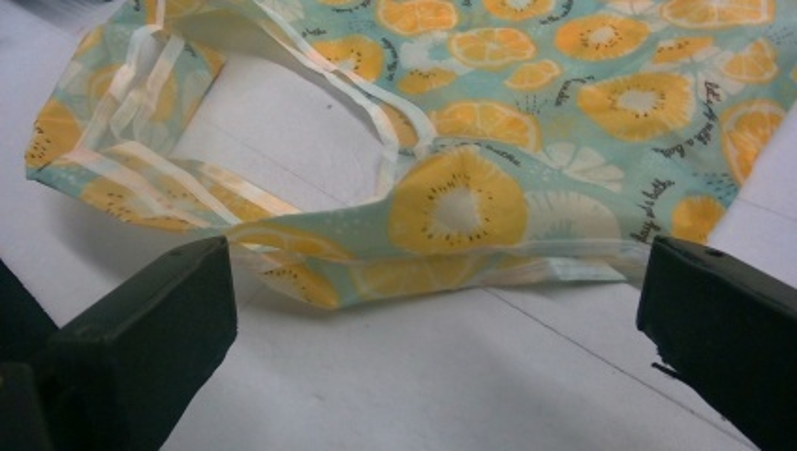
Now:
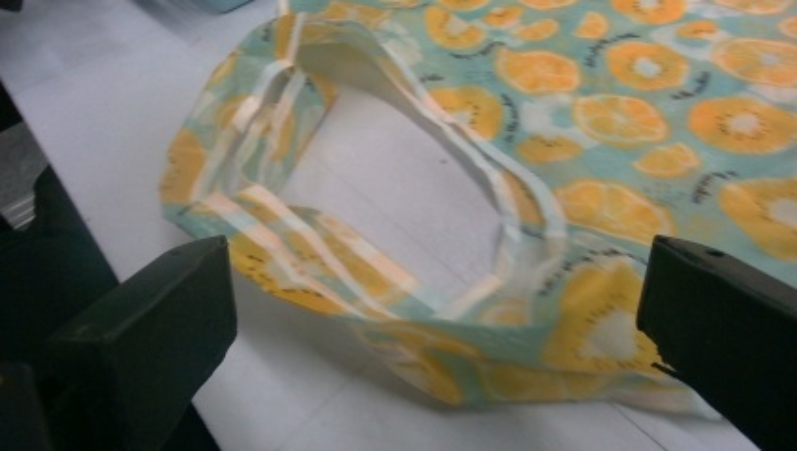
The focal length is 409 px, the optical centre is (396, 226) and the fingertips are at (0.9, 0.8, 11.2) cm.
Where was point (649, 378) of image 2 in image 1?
[507, 252]
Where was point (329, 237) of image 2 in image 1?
[217, 186]
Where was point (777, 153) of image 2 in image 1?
[627, 55]
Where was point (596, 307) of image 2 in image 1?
[437, 184]
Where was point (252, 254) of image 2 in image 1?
[112, 192]
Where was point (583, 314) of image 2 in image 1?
[424, 192]
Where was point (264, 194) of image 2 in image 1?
[137, 148]
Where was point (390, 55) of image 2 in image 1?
[268, 13]
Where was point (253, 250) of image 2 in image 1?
[113, 189]
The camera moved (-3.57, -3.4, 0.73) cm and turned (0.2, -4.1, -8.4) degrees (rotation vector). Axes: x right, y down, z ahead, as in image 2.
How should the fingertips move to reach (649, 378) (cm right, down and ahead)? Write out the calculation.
In image 1: (507, 252)
Lens distortion: small
Corrected for the turn = (507, 252) rotated by (-0.2, 4.1, 8.4) degrees = (534, 272)
Parallax in x = 534 - 649 = -115 px
Pixels from centre = 534 - 396 = 138 px
Depth = (focal length · move right - pixels from centre · move ahead) / parallax = (409 · (-3.57) - 138 · 0.73) / (-115) = (-1460.13 - 100.74) / (-115) = -1560.87 / (-115) = 13.6 cm
Right of the camera = (x - centre x) · depth / focal length = (649 - 396) · 13.6 / 409 = 8.4 cm
Down from the camera = (y - centre y) · depth / focal length = (378 - 226) · 13.6 / 409 = 5.1 cm
Offset = (right, down, depth) - fingertips = (8.4, 5.1, 13.6) - (0.9, 0.8, 11.2) = (7.5, 4.3, 2.4) cm
Between the fingers? no
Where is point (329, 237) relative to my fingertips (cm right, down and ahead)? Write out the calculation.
In image 1: (217, 186)
Lens distortion: small
Corrected for the turn = (217, 186) rotated by (-0.2, 4.1, 8.4) degrees = (258, 166)
Parallax in x = 258 - 329 = -71 px
Pixels from centre = 258 - 396 = -138 px
Depth = (focal length · move right - pixels from centre · move ahead) / parallax = (409 · (-3.57) - (-138) · 0.73) / (-71) = (-1460.13 - (-100.74)) / (-71) = -1359.39 / (-71) = 19.1 cm
Right of the camera = (x - centre x) · depth / focal length = (329 - 396) · 19.1 / 409 = -3.1 cm
Down from the camera = (y - centre y) · depth / focal length = (237 - 226) · 19.1 / 409 = 0.5 cm
Offset = (right, down, depth) - fingertips = (-3.1, 0.5, 19.1) - (0.9, 0.8, 11.2) = (-4.0, -0.3, 7.9) cm
Between the fingers? no
